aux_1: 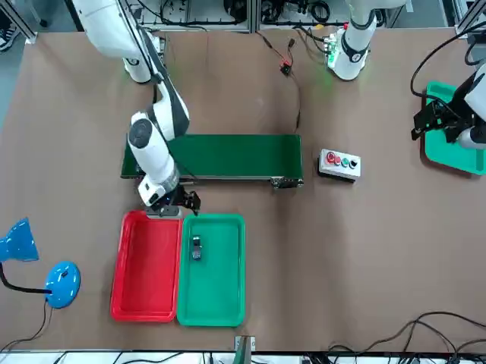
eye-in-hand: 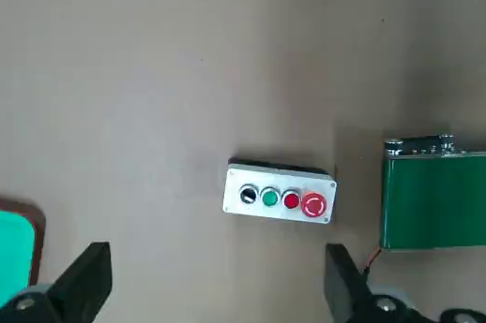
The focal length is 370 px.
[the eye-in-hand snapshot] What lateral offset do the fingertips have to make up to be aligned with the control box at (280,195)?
right: 6.3 cm

